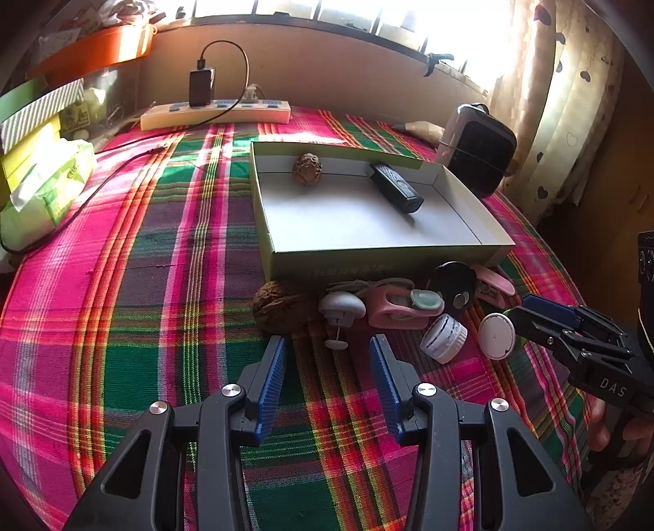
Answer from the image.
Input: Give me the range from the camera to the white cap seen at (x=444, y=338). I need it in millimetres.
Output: 128
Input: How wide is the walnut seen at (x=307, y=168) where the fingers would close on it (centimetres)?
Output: 2.5
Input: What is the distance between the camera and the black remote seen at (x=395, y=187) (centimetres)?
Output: 22.5
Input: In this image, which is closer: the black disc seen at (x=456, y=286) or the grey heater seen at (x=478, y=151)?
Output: black disc
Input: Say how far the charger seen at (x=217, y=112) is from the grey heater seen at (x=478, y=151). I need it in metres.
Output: 0.390
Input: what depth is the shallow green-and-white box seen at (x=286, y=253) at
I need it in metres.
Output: 0.122
